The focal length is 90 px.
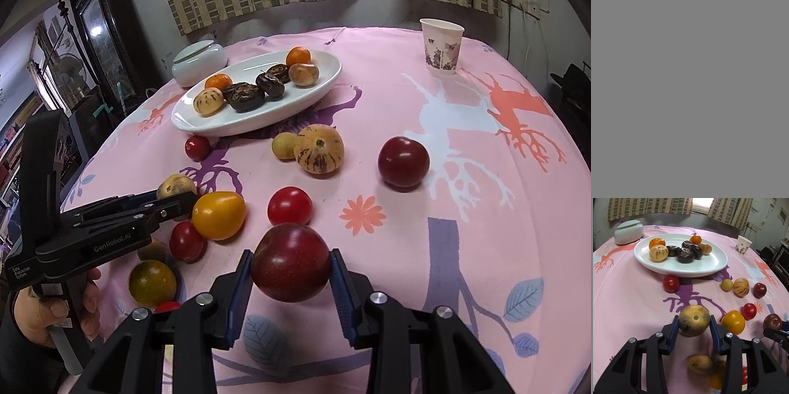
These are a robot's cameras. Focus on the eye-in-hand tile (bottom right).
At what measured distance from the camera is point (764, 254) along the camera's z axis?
0.874 meters

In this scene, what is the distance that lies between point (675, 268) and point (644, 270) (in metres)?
0.072

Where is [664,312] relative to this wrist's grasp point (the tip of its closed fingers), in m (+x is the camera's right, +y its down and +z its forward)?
(-0.044, -0.006, 0.004)

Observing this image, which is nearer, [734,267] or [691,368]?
[691,368]

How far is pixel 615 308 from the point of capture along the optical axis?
116mm

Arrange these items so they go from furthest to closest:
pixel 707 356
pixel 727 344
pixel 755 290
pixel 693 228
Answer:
1. pixel 693 228
2. pixel 755 290
3. pixel 707 356
4. pixel 727 344

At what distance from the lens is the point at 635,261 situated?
0.191 metres

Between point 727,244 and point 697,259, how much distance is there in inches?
11.69

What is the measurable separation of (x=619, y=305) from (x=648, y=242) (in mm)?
212

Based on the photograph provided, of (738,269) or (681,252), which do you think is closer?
(681,252)

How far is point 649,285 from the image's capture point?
0.159m

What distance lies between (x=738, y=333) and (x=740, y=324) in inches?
0.52

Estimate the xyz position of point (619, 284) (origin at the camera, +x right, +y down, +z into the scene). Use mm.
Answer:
(-143, -21, 144)

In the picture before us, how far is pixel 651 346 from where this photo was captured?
0.205ft

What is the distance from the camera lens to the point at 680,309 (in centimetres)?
14.5

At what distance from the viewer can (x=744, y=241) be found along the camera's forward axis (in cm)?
29.7

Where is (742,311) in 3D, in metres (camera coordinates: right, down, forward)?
(0.097, 0.030, 0.152)

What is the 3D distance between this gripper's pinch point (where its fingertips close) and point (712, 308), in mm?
42

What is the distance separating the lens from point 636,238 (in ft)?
0.882

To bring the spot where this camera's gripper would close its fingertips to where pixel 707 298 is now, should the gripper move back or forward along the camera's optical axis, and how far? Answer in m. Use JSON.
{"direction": "forward", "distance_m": 0.036}

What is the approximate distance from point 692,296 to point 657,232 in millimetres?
379

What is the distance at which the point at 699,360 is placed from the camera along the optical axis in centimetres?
8.5

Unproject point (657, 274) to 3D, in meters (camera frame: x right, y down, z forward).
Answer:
(-0.069, -0.045, 0.180)

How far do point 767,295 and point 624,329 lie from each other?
14.03 inches

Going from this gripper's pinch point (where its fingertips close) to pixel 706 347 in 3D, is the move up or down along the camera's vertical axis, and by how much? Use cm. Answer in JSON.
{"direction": "down", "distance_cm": 4.1}

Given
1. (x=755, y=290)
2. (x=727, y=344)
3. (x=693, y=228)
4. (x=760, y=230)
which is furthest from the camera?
(x=760, y=230)
